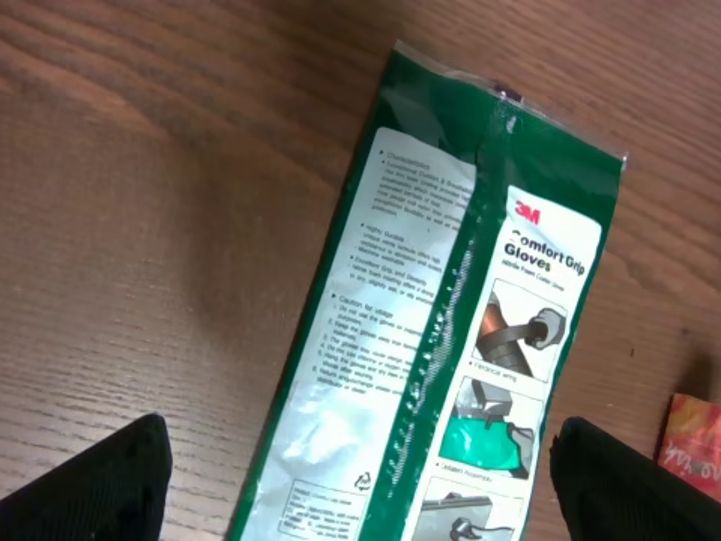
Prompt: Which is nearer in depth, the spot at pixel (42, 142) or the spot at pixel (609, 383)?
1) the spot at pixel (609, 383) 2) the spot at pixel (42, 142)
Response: 2

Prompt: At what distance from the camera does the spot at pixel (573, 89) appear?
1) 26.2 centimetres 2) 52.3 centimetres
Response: 1

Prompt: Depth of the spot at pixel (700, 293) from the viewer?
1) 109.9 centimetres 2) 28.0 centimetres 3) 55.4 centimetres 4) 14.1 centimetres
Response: 2

